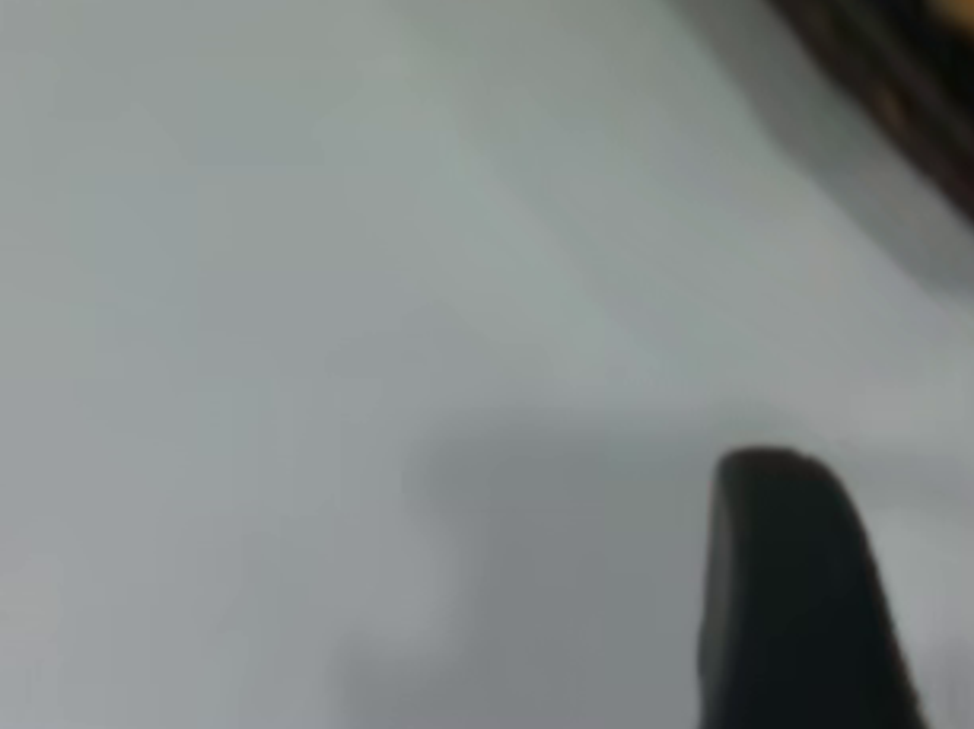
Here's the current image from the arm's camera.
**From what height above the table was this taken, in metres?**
0.545 meters

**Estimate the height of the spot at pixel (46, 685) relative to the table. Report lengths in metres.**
0.000 meters

